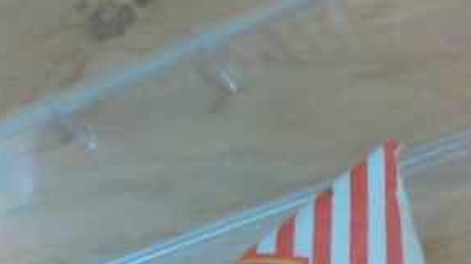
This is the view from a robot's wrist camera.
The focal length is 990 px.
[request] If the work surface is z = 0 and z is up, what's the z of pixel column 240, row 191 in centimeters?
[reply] 0.0cm
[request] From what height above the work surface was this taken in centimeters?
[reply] 26.5cm
